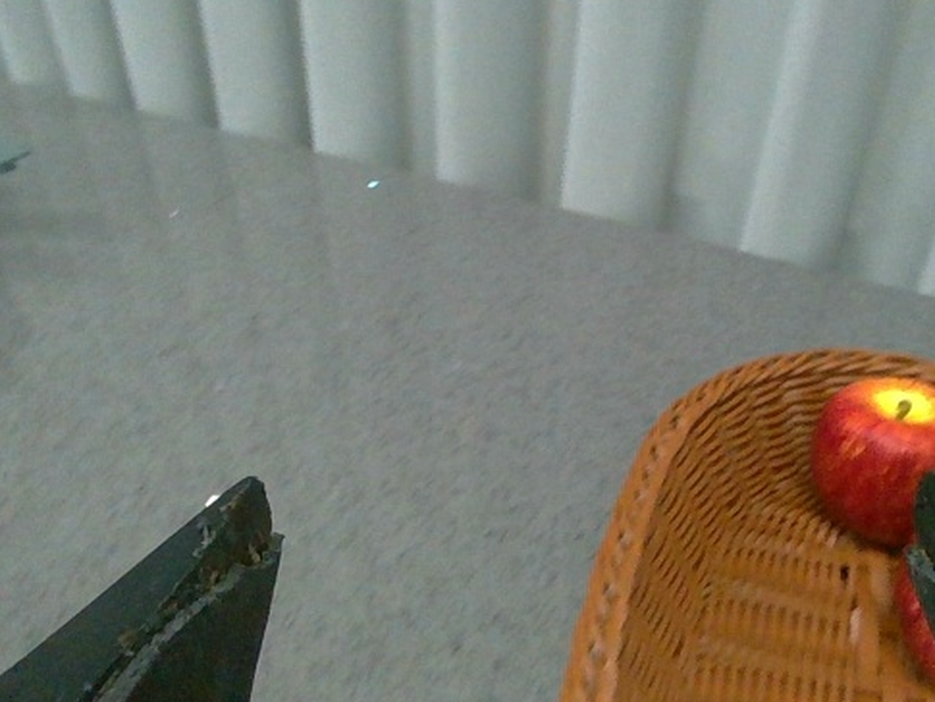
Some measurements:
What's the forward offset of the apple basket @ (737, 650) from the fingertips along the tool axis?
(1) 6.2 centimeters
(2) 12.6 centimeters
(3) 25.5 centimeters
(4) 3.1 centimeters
(2) 12.6 centimeters
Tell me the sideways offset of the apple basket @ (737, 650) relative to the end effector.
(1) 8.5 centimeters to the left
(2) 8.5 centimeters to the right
(2) 8.5 centimeters to the right
